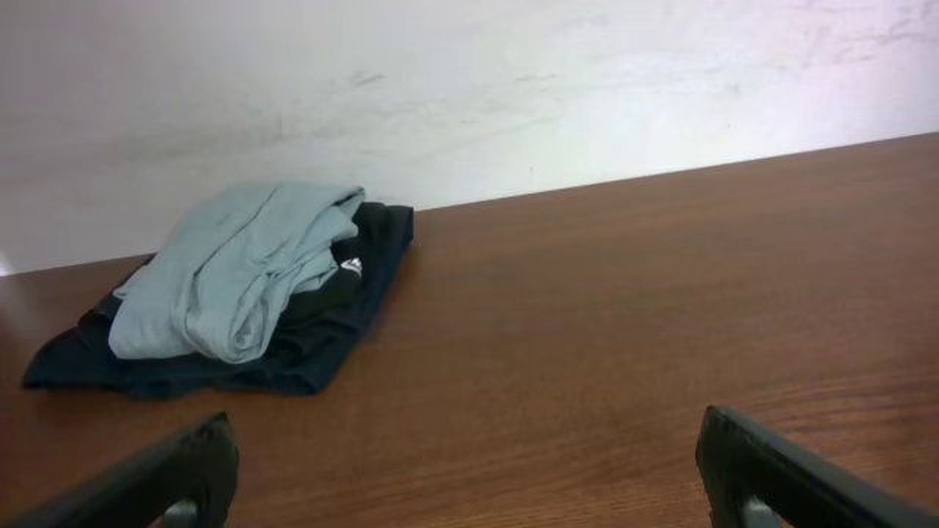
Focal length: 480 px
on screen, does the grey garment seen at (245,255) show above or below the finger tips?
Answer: In the picture, the grey garment seen at (245,255) is above the finger tips.
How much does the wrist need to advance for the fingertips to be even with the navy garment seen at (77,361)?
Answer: Along the tool axis, the navy garment seen at (77,361) sits beyond the tool tip by 23.2 cm.
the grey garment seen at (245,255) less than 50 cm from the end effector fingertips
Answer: yes
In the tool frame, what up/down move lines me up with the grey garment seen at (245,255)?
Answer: The TCP, moving up or down in the gripper's own frame to center on the grey garment seen at (245,255), needs to go 9.3 cm down.
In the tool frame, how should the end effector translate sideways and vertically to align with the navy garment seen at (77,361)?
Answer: The sideways and vertical offset from the gripper's axis to the navy garment seen at (77,361) is 31.4 cm to the left and 16.3 cm down.
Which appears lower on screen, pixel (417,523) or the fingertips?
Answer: Pixel (417,523) is lower in the shot.
